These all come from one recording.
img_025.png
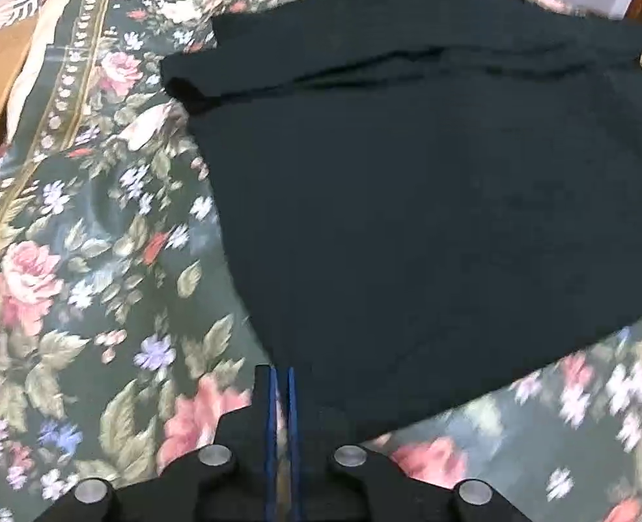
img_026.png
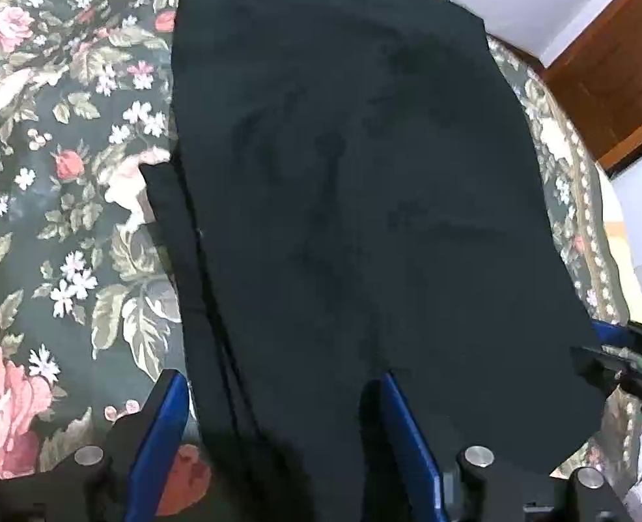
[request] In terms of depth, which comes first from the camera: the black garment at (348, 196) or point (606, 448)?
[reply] It looks like the black garment at (348, 196) is nearer.
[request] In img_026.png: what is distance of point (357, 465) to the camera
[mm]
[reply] About 110 mm from the camera.
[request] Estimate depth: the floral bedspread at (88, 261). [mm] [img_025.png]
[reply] About 205 mm from the camera.
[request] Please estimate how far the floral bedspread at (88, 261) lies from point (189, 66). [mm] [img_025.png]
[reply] They're about 130 mm apart.
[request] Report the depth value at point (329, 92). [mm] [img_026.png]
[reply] Its depth is about 197 mm.
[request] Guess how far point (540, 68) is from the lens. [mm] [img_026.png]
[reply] It's 2015 mm away.
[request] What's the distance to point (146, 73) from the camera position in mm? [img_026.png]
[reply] Roughly 206 mm.
